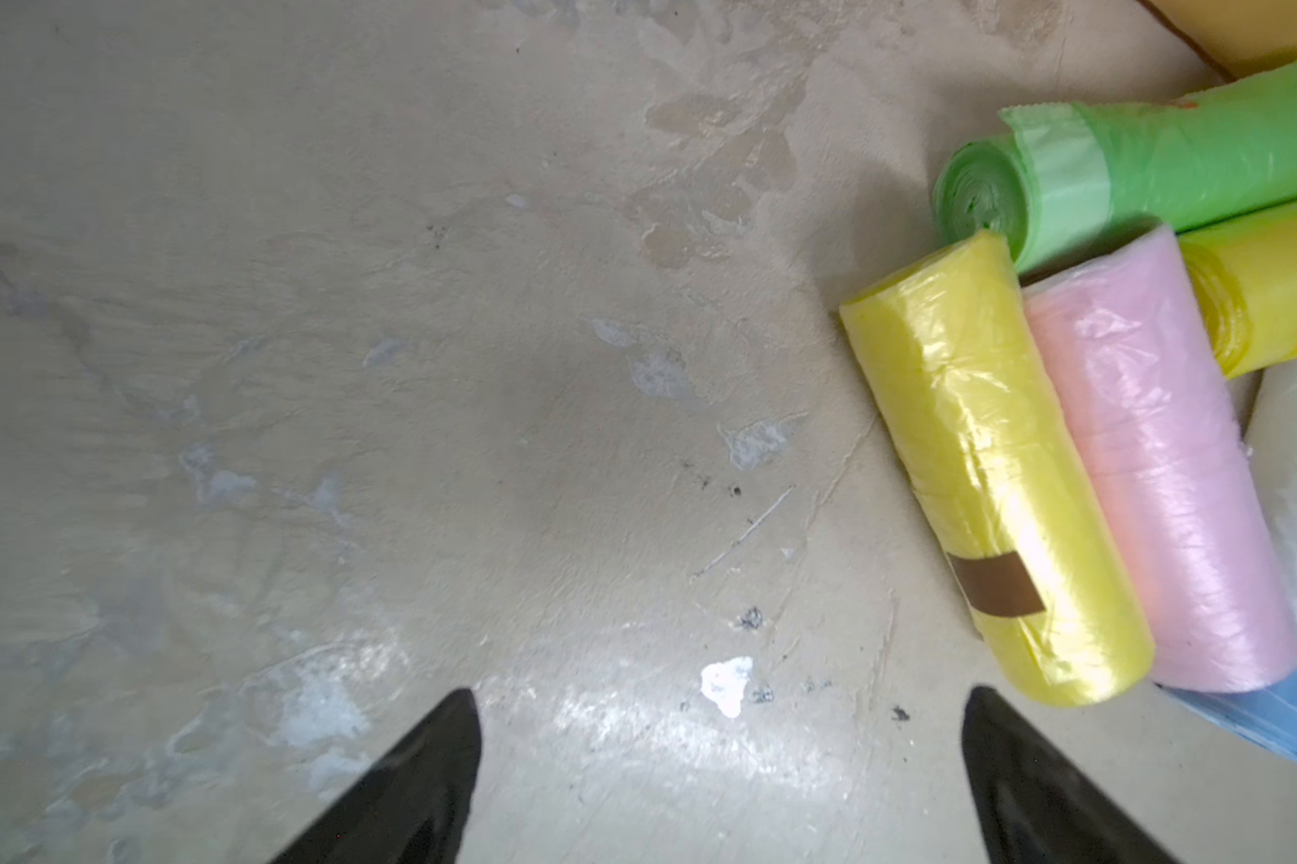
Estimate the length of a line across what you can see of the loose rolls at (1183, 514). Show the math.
True size ≈ 13.0 cm
Opposite edges: (1095, 258), (1244, 690)
Size in pixels = √((1244 - 1095)² + (690 - 258)²) = 457 px
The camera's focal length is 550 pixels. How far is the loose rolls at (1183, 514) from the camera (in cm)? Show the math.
Depth = focal length × true size / size in pixels = 550 × 13.0 / 457 = 15.6 cm
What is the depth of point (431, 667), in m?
0.144
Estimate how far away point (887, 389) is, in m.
0.156
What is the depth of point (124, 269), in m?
0.126
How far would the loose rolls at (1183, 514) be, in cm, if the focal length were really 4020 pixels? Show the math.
Depth = focal length × true size / size in pixels = 4020 × 13.0 / 457 = 114.4 cm
